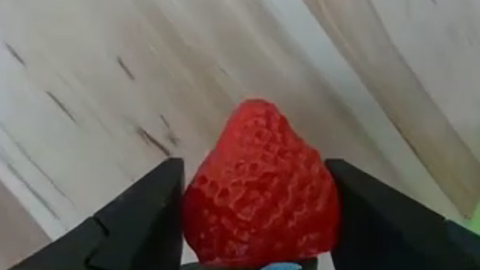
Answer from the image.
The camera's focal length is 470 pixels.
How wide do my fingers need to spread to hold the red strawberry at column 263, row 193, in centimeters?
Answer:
approx. 3 centimeters
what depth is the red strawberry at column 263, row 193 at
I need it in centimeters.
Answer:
approx. 9 centimeters
